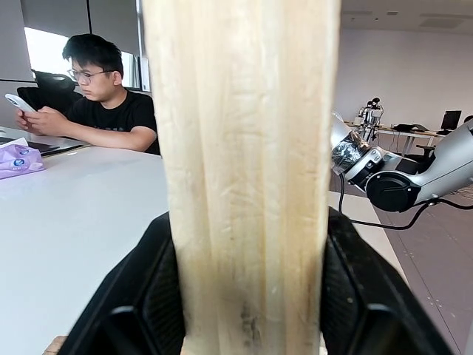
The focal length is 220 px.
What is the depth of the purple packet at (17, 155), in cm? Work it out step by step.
Physical size ≈ 8.1 cm
Opposite edges: (15, 144), (22, 174)
Size in pixels = sqrt((22 - 15)^2 + (174 - 144)^2) = 31 px
Depth = focal length * physical size / size in pixels = 220 * 8.1 / 31 = 57.5 cm
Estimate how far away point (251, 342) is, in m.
0.069
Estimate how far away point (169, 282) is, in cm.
6.2
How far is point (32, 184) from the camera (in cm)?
55.4
